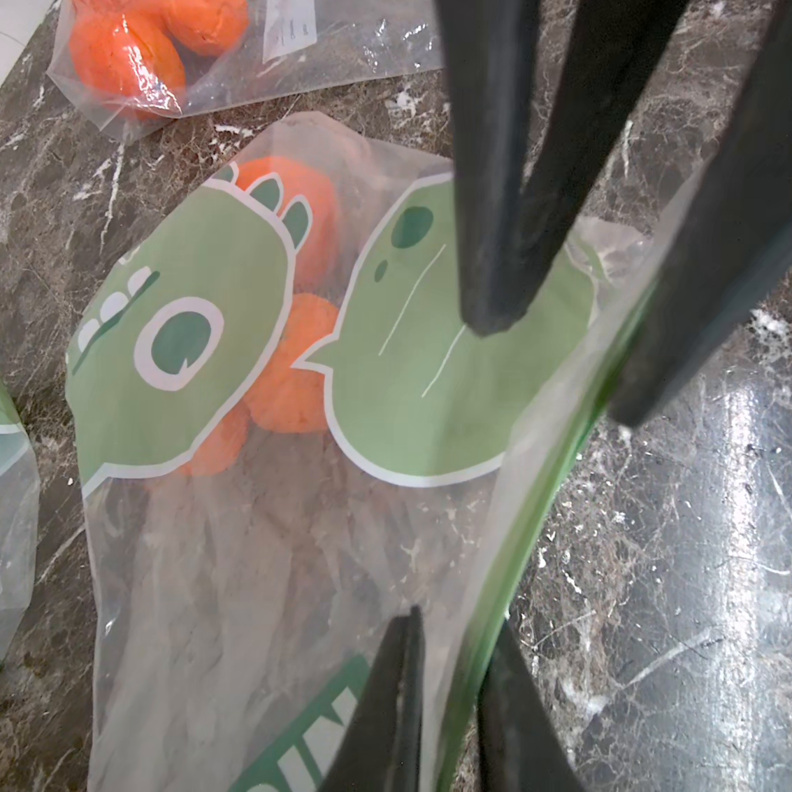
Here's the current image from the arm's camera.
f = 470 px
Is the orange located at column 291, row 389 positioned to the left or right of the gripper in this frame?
left
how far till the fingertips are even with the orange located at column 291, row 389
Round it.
approx. 4 inches
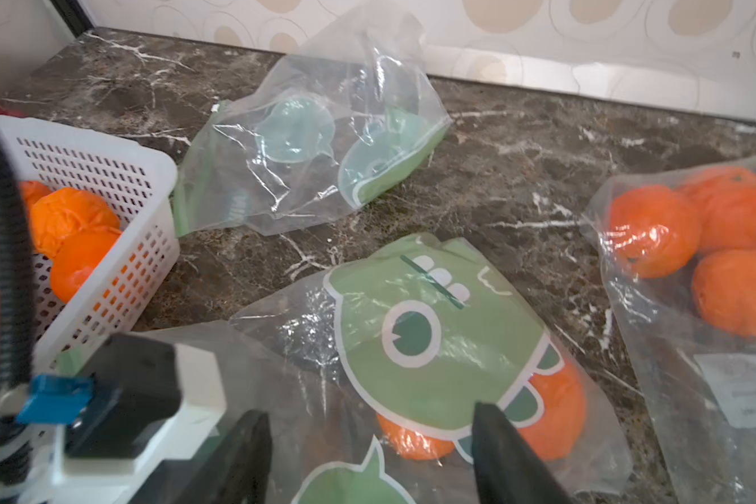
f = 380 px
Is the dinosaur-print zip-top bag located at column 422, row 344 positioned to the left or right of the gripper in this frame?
right
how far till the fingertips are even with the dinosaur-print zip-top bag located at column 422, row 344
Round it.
approx. 5 inches
